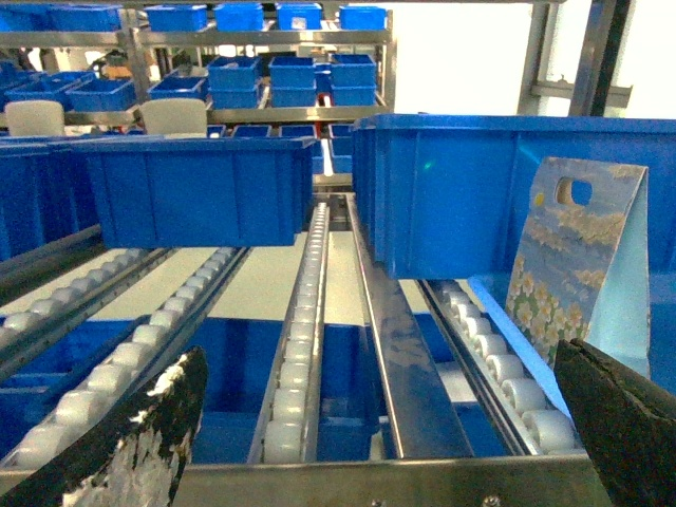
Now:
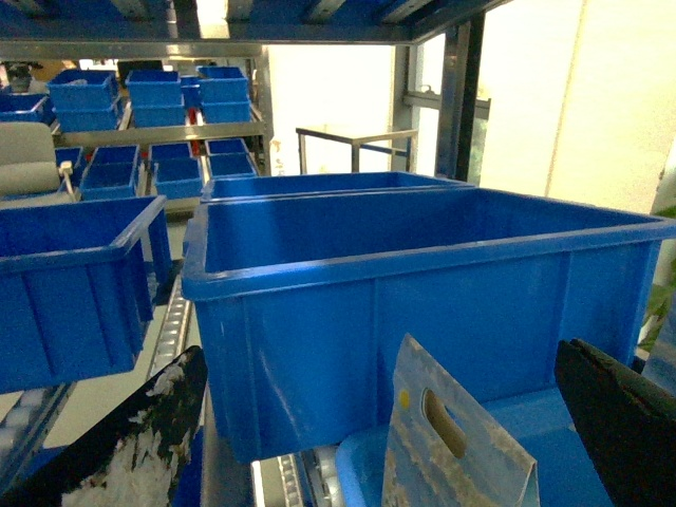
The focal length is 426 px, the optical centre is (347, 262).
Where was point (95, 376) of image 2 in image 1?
[266, 247]
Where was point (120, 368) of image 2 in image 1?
[284, 241]
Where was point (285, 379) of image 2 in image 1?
[437, 210]
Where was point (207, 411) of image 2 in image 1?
[362, 257]
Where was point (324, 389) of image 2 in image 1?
[465, 226]
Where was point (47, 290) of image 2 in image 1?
[246, 170]
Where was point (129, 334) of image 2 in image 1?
[294, 217]
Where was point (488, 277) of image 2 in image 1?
[613, 151]
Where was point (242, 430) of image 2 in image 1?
[399, 248]
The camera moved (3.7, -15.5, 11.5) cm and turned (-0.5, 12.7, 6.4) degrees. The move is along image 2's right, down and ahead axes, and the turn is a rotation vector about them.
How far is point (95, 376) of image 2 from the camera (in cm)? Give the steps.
In image 1: (266, 247)
Lens distortion: small
Corrected for the turn = (266, 247) rotated by (0.5, -12.7, -6.4) degrees = (161, 257)
Shift in y = 257 − 376 = -119 px
Pixels from centre = 257 − 262 = -5 px
Depth = (focal length × move down − pixels from centre × move ahead) ÷ shift = (426 × (-15.5) − (-5) × 11.5) ÷ (-119) = (-6603 − (-57.5)) ÷ (-119) = -6545.5 ÷ (-119) = 55.0 cm
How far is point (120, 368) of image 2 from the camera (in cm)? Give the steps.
In image 1: (284, 241)
Lens distortion: small
Corrected for the turn = (284, 241) rotated by (0.5, -12.7, -6.4) degrees = (180, 249)
Shift in y = 249 − 368 = -119 px
Pixels from centre = 249 − 262 = -13 px
Depth = (focal length × move down − pixels from centre × move ahead) ÷ shift = (426 × (-15.5) − (-13) × 11.5) ÷ (-119) = (-6603 − (-149.5)) ÷ (-119) = -6453.5 ÷ (-119) = 54.2 cm
